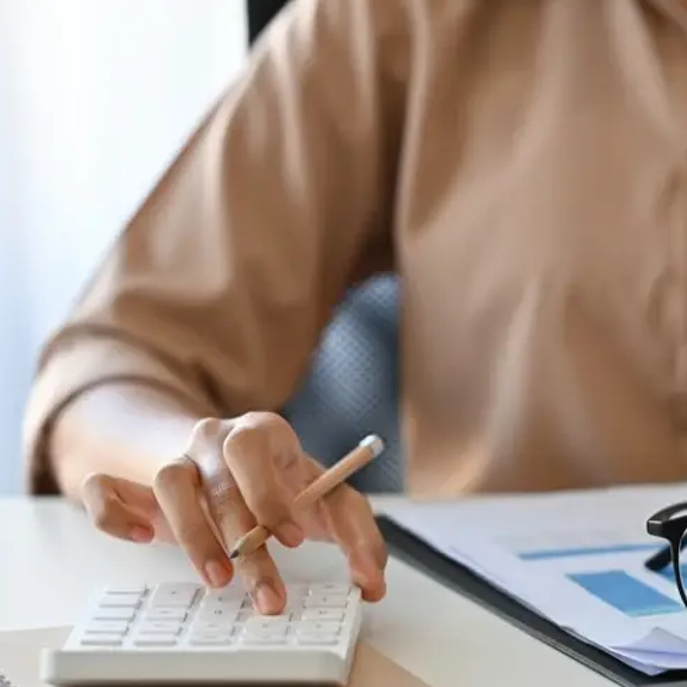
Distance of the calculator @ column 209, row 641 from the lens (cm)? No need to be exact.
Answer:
103cm
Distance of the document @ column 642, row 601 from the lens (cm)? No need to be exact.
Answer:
117cm
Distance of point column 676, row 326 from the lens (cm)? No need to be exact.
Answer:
153cm
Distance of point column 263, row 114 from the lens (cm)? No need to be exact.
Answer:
154cm
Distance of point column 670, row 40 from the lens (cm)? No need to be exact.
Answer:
156cm
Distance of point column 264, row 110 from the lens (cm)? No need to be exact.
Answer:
154cm
